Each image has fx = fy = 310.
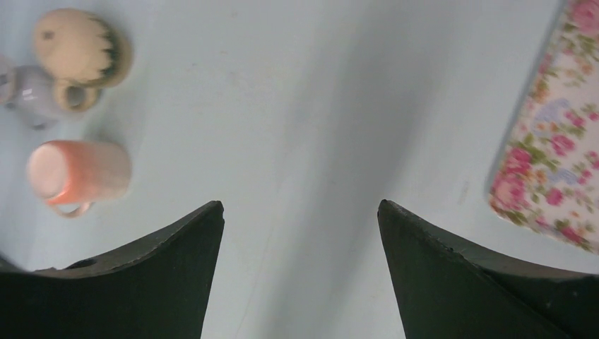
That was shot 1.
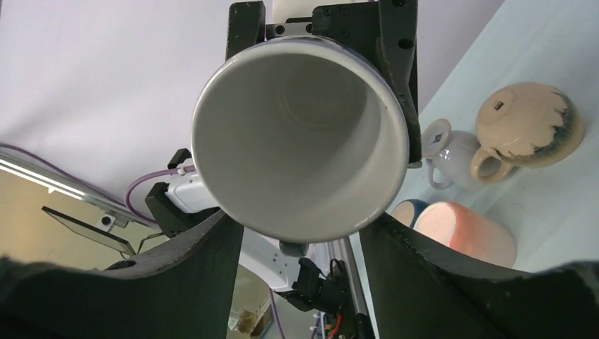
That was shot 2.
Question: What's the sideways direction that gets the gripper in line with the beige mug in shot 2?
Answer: right

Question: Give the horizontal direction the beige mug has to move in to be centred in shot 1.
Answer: right

